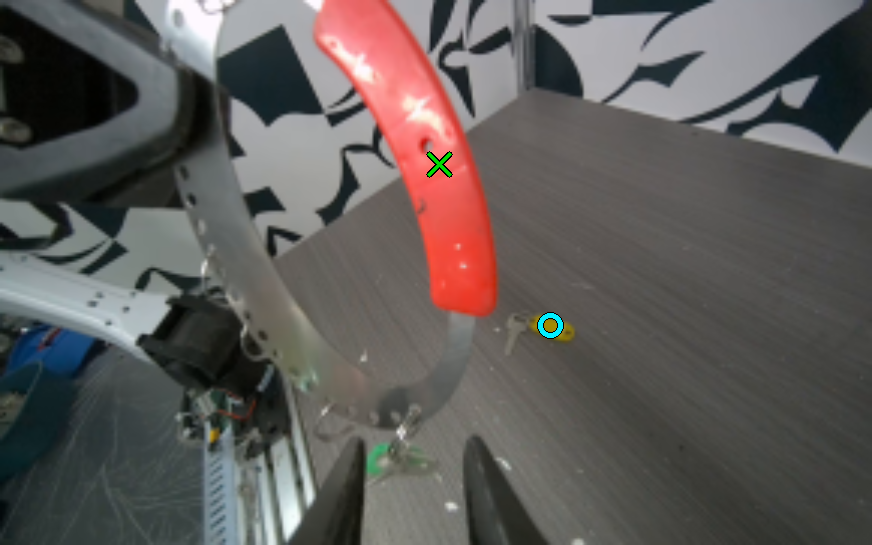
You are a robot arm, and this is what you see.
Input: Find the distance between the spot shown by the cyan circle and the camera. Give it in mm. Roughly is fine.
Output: about 351 mm
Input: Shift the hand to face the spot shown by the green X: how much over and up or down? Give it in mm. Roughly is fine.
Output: right: 7 mm, then up: 77 mm
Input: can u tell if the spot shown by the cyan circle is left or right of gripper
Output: right
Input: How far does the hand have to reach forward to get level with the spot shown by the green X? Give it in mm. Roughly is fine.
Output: about 13 mm
